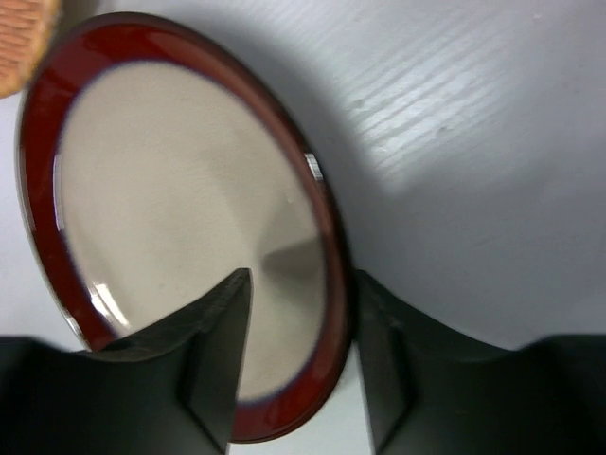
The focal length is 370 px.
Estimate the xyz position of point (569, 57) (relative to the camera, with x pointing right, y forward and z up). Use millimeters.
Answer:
(71, 97, 44)

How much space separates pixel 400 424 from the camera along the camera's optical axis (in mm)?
75

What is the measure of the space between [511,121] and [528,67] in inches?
0.57

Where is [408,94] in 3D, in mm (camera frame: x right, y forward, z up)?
(35, 118, 42)

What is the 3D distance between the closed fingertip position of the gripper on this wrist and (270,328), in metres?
0.036

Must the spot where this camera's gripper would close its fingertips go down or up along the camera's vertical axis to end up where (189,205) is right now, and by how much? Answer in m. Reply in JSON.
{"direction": "up", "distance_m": 0.030}

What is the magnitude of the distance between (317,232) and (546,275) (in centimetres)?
7.6

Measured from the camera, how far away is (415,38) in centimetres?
11.2

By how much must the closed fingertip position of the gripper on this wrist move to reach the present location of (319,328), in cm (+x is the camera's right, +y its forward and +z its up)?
(0.8, 0.3, -2.1)

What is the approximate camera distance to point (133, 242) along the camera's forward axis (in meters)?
0.194

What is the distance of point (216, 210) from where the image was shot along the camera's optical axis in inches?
6.37

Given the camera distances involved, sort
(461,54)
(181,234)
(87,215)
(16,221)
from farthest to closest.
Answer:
(16,221) > (87,215) > (181,234) > (461,54)

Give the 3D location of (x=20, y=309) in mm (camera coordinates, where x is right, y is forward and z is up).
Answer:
(-241, 318, -72)

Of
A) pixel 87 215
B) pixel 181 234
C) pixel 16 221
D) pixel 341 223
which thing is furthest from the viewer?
pixel 16 221

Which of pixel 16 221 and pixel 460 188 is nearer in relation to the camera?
pixel 460 188

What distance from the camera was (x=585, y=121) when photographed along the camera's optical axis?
99 mm

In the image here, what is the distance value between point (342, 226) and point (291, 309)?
0.048 m

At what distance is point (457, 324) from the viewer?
0.134 meters

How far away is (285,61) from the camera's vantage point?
0.134 meters

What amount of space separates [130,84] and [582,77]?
0.529ft

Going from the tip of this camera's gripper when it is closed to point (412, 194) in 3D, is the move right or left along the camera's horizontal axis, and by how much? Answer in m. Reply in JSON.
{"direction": "right", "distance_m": 0.038}

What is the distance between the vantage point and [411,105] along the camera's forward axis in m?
0.119

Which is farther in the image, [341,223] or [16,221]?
[16,221]

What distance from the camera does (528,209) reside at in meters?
0.112

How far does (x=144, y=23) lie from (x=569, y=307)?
17.3 cm

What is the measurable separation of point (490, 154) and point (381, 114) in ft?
0.120
